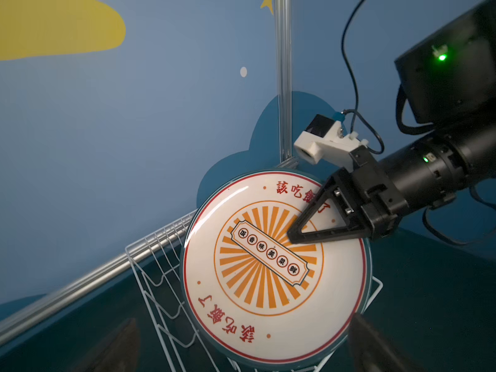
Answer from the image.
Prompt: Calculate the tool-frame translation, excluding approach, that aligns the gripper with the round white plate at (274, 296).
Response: Right 1.4 in and down 3.1 in.

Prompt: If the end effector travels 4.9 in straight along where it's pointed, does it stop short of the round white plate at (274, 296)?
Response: No.

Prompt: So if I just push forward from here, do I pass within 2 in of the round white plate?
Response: No.

